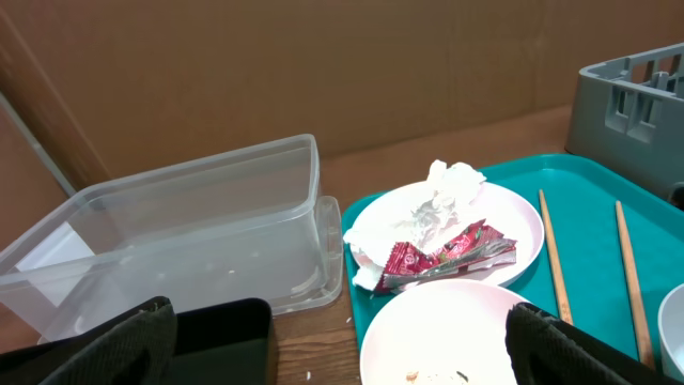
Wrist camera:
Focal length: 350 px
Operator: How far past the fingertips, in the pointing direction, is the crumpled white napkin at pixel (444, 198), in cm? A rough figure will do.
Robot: 24 centimetres
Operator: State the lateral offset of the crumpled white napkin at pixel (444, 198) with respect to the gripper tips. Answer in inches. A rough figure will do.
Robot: right: 4 inches
